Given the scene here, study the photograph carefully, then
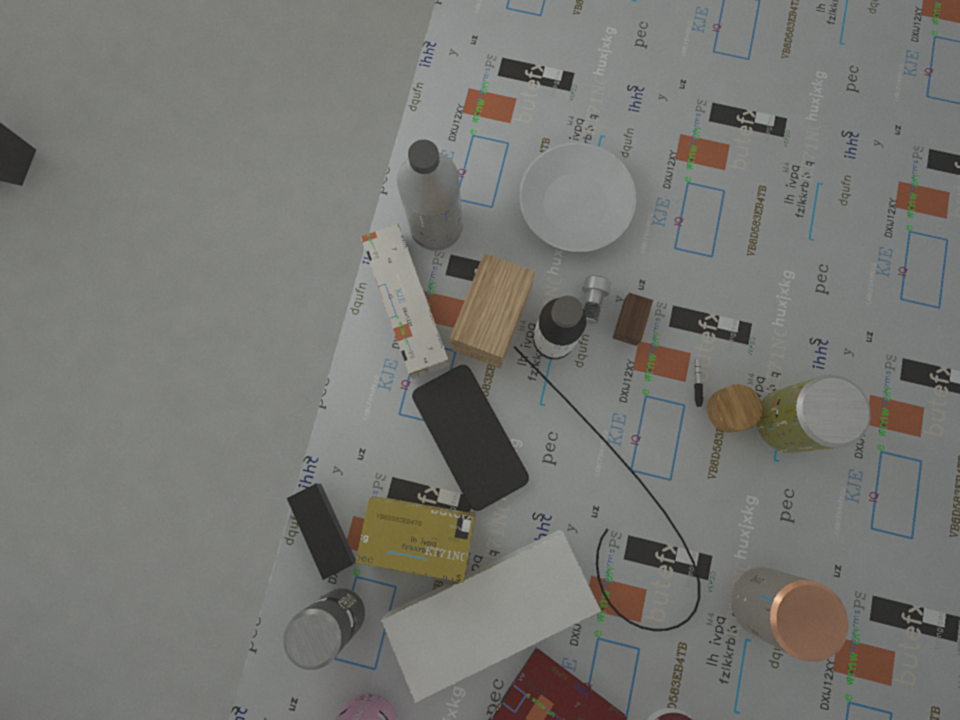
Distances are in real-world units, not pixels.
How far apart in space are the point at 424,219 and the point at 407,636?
43.9 centimetres

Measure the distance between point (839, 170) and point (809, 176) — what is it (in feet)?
0.128

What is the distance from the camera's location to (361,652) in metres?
0.730

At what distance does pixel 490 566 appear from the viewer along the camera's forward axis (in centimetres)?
71.3

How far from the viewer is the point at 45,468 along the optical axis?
5.176ft

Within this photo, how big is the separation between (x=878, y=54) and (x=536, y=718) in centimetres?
91.2

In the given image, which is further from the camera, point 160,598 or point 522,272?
point 160,598

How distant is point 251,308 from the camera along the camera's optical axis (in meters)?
1.648

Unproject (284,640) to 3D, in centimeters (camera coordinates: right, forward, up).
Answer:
(-17.8, 60.9, -25.6)

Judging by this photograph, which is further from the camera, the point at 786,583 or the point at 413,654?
the point at 413,654

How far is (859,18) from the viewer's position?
873 millimetres

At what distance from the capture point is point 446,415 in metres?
0.770

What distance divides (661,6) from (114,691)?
170.8 cm

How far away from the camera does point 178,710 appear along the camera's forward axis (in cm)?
147.7

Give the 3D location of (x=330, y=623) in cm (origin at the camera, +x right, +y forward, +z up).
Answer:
(-13.6, 60.9, -24.0)

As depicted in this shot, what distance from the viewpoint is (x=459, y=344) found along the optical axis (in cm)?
74.0

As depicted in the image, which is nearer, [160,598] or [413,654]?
[413,654]
